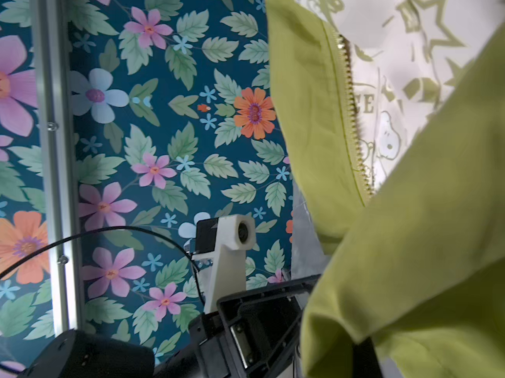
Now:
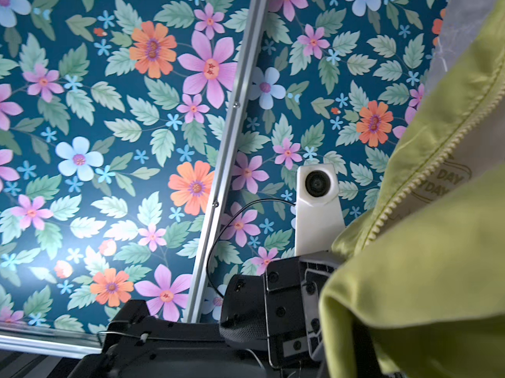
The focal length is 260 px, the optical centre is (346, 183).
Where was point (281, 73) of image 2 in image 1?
[114, 73]
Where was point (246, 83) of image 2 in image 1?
[60, 94]
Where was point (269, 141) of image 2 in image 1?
[124, 161]
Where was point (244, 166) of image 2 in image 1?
[96, 200]
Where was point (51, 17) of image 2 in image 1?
out of view
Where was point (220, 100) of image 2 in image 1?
[28, 124]
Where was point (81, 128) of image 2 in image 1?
out of view
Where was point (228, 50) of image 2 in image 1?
[16, 54]
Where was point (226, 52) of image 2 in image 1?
[14, 57]
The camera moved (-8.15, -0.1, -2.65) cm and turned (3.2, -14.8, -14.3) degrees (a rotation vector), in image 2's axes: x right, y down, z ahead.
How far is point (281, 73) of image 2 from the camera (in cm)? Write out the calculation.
Same point in image 1: (114, 73)
Lens distortion: small, but non-square pixels can throw off triangulation
Depth: about 58.5 cm
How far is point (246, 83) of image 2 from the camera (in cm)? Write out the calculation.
Same point in image 1: (60, 94)
Lens distortion: small, but non-square pixels can throw off triangulation
Depth: about 53.9 cm
